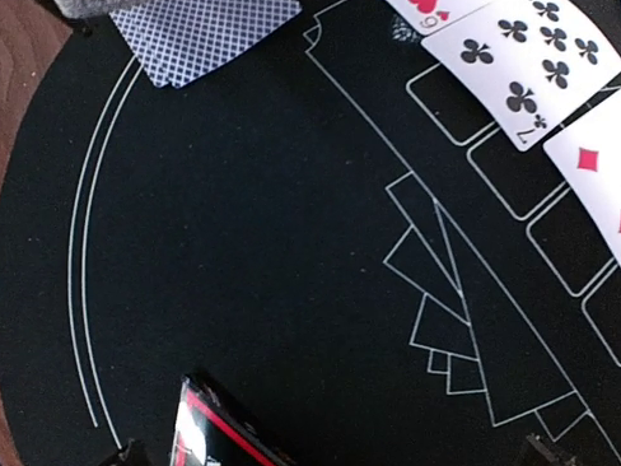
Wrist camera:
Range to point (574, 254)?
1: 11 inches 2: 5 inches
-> 2
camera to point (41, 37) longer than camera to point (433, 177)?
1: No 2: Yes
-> 2
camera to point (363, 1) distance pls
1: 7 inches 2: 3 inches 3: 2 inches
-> 1
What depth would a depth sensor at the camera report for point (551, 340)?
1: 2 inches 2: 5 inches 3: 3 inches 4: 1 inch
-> 2
